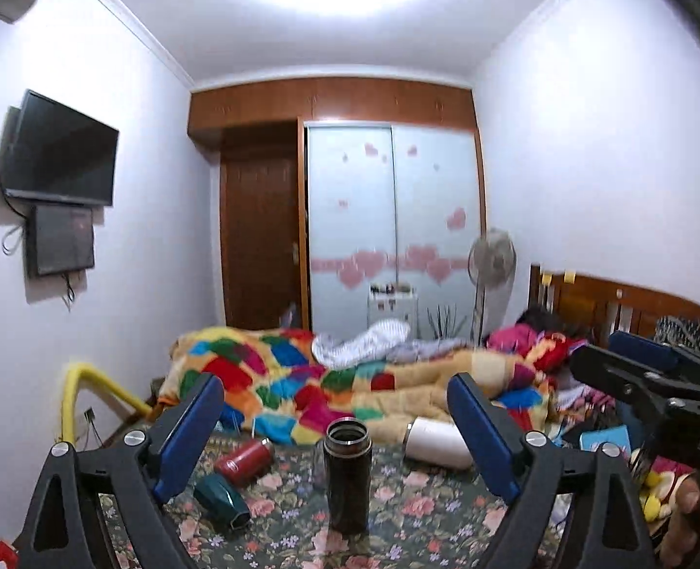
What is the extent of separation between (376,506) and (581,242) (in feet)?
5.18

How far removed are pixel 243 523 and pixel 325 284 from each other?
2.10 meters

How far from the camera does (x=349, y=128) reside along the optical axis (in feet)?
7.42

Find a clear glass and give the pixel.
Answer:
(318, 463)

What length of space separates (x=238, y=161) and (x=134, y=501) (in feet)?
10.71

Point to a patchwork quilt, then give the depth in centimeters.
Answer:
[335, 385], 100.9 centimeters

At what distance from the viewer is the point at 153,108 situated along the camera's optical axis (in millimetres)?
1518

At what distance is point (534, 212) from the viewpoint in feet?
5.52

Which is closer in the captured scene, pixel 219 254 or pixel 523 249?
pixel 523 249

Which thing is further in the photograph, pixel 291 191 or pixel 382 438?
pixel 291 191

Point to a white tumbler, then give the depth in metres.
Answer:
(438, 449), 0.476 metres

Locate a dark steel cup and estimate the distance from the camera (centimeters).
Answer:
(347, 475), 32.2 centimeters

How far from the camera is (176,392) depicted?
2.843 ft

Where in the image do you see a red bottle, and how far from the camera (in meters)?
(243, 462), 0.455 meters

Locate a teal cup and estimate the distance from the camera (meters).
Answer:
(221, 502), 0.342 meters

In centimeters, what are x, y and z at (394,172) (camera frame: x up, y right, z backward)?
(91.7, 37.0, -232.2)

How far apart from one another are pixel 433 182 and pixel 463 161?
0.37 meters

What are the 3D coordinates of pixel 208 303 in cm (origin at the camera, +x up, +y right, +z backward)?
(-17.9, -141.3, -277.6)

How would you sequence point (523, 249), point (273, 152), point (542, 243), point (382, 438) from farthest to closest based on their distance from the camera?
point (273, 152) → point (523, 249) → point (542, 243) → point (382, 438)

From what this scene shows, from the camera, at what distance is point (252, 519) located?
364mm

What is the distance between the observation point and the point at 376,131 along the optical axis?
7.463 feet

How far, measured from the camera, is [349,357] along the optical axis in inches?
46.72

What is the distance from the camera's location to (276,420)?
2.587ft
